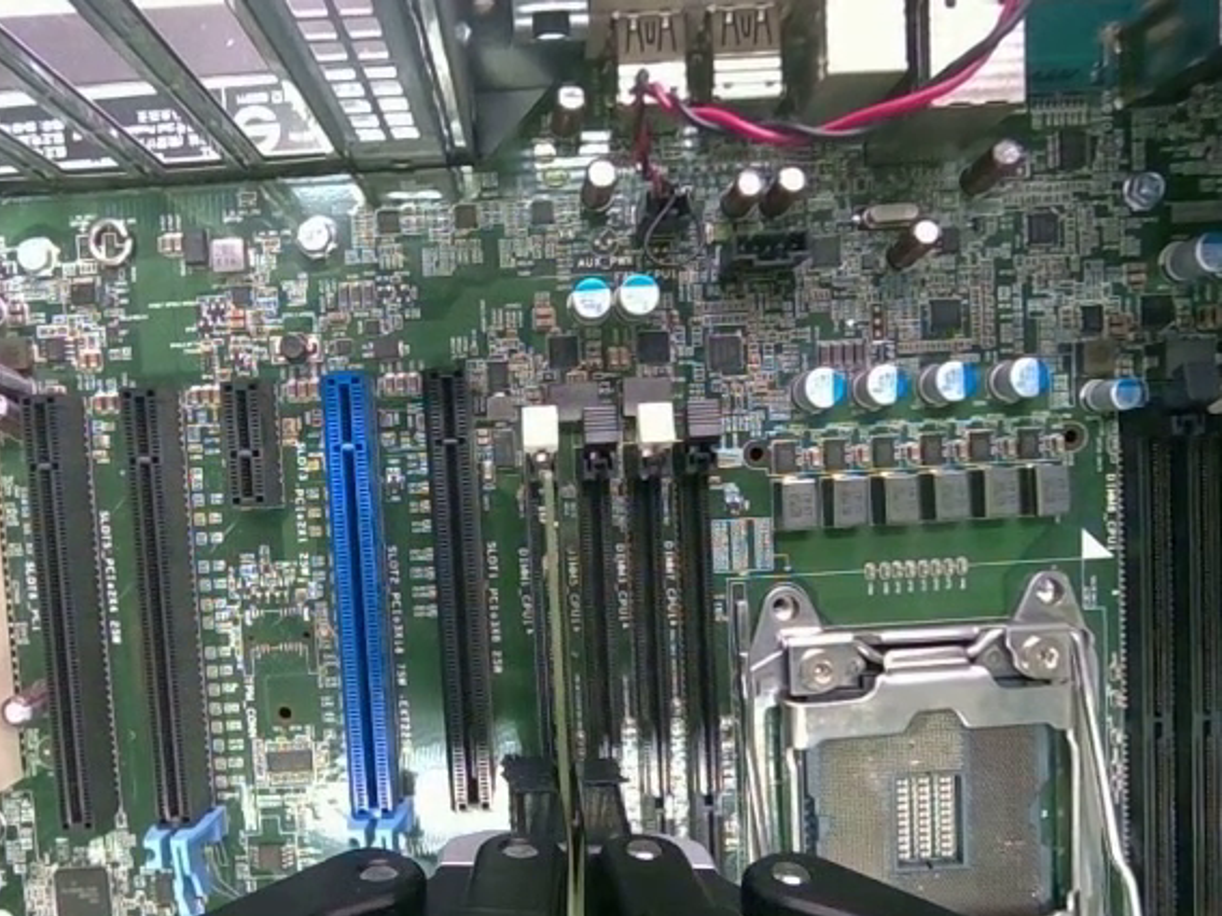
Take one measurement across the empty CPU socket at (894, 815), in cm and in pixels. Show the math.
Actual size ≈ 4.6 cm
Edges: (817, 815), (1033, 815)
Size in the image = 1033 - 817 = 216 px
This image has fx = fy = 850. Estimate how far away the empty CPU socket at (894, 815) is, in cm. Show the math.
Depth = focal length · actual size / size in the image = 850 · 4.6 / 216 = 18.1 cm
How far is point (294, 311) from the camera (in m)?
0.17
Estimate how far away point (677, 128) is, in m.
0.17
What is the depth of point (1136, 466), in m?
0.17
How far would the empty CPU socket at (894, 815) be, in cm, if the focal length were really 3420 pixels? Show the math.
Depth = focal length · actual size / size in the image = 3420 · 4.6 / 216 = 72.8 cm
